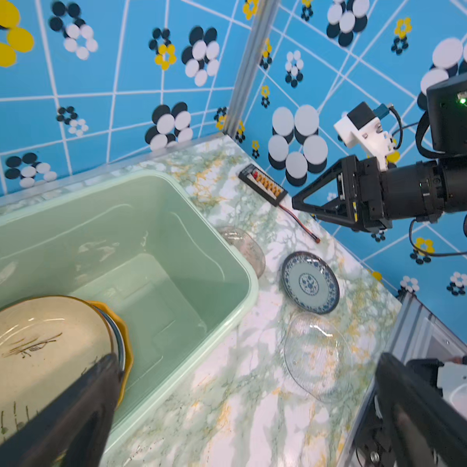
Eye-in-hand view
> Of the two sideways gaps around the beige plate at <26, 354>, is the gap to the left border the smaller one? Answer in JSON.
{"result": "yes"}
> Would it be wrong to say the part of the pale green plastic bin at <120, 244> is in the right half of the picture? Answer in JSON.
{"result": "yes"}
